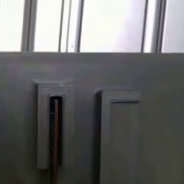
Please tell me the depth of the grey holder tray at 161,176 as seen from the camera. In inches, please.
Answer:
6.9 in
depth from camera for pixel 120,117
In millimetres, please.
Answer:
166 mm
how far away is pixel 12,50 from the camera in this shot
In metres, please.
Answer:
0.170 m
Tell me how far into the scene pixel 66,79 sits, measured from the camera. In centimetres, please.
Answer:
16.6 cm
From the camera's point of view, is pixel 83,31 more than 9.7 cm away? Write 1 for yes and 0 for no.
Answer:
1
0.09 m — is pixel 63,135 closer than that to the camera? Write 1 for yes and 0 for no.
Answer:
0
